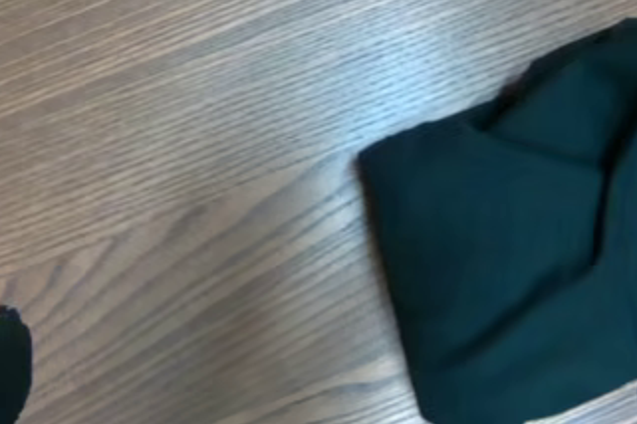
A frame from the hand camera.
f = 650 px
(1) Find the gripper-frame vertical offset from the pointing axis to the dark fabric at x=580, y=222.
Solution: 5 in down
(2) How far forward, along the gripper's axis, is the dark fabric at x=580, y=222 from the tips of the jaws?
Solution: ~8 in
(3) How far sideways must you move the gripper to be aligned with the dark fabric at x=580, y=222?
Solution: 5 in to the right
